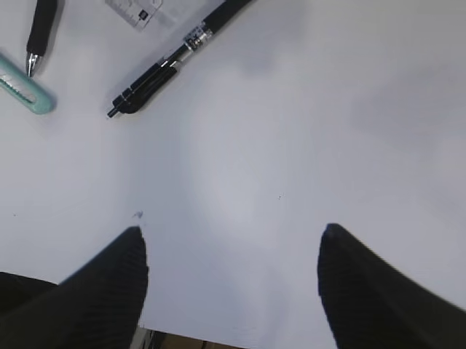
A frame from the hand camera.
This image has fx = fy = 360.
The forward offset of the ruler from the gripper's fingertips along the approach axis is 14.9 centimeters.
Measured from the fingertips, the pen seen at x=34, y=49 is 20.4 centimeters away.
The sideways and vertical offset from the gripper's axis to the ruler is 5.7 centimeters to the left and 6.5 centimeters up.
